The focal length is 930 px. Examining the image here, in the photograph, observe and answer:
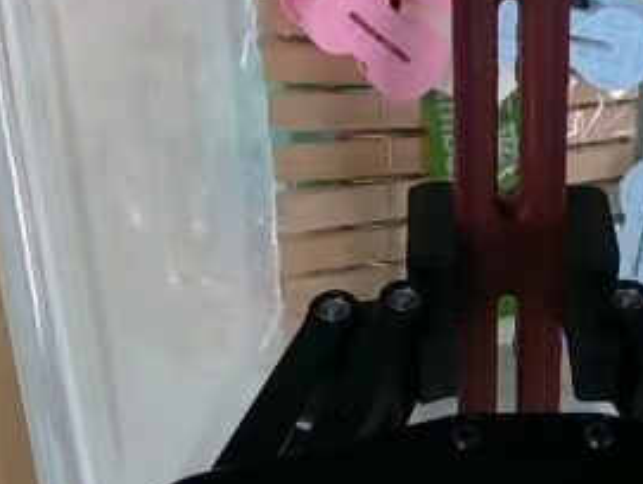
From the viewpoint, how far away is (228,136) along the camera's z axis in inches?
12.17

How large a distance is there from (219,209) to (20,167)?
13.3 centimetres

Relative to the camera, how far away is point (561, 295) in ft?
0.535

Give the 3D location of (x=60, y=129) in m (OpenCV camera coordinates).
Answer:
(-0.052, -0.023, 0.193)

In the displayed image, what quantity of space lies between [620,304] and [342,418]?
0.049 meters

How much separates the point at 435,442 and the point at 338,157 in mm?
179

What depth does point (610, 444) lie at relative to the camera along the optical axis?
0.394 ft

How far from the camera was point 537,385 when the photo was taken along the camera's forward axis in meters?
0.171

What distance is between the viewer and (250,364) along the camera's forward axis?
337mm

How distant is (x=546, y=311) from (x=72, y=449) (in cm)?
10.7

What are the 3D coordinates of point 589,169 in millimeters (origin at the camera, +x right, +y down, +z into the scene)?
(91, -24, 307)

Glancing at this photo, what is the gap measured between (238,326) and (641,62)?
0.162m

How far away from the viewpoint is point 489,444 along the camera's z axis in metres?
0.123

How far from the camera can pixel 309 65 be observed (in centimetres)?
28.9

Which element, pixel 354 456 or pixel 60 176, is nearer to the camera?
pixel 354 456

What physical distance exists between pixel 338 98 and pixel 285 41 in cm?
2.4

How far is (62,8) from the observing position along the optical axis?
194 millimetres

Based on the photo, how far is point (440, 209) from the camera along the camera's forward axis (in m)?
0.166

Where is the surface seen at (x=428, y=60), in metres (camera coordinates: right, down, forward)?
(0.032, -0.054, 0.272)
